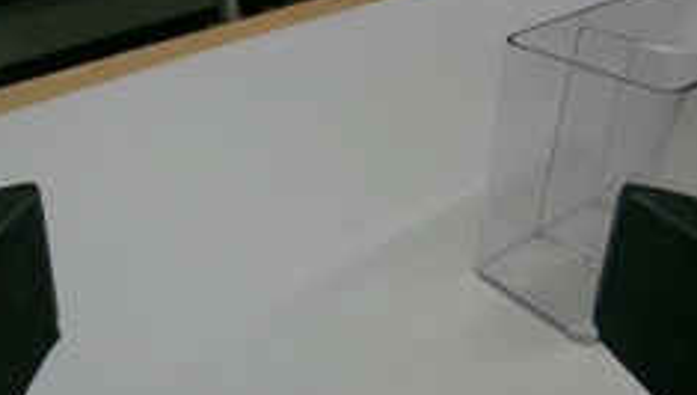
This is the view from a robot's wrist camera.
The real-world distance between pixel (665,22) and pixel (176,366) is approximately 25 cm.
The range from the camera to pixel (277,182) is 35 cm.
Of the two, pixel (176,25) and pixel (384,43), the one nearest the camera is pixel (384,43).
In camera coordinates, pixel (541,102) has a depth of 24 cm.
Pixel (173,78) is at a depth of 48 cm.
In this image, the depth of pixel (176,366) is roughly 24 cm.
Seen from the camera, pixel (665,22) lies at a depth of 29 cm.
